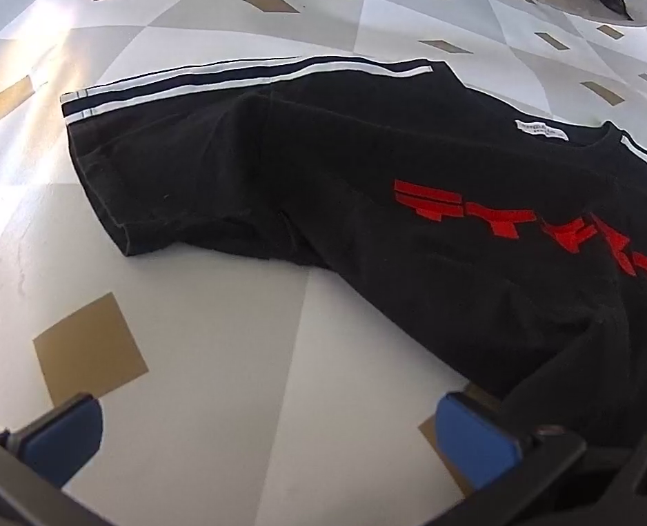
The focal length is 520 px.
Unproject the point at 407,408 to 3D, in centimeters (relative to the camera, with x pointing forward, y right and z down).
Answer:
(21.0, 3.6, 6.1)

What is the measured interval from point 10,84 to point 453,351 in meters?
0.374

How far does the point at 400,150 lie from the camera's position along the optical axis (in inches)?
11.79

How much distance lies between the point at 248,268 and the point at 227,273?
0.034 feet

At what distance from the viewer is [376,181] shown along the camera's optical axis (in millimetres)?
286

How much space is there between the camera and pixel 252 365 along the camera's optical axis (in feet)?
0.687

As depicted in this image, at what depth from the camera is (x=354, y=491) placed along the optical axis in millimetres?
184

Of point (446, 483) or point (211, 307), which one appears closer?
point (446, 483)

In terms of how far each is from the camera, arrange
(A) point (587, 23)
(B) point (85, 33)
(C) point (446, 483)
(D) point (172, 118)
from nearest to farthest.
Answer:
1. (C) point (446, 483)
2. (D) point (172, 118)
3. (B) point (85, 33)
4. (A) point (587, 23)

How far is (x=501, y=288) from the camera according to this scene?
0.219 metres

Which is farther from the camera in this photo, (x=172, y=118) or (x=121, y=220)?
(x=172, y=118)

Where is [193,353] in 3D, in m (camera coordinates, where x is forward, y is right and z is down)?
(0.208, -0.054, 0.038)

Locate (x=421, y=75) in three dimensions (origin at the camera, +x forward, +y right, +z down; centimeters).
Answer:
(35.3, 7.3, -13.6)

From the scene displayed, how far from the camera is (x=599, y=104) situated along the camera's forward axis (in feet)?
1.394

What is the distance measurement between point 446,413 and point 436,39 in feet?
1.457

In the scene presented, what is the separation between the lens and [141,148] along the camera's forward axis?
0.271 m

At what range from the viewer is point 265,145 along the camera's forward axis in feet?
0.899

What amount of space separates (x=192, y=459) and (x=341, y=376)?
7.1cm

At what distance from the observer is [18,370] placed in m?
0.190

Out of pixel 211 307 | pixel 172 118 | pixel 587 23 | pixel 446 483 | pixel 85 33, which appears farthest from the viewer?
pixel 587 23

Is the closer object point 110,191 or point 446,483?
point 446,483

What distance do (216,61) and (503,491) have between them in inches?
13.41

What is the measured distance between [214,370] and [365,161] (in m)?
0.150
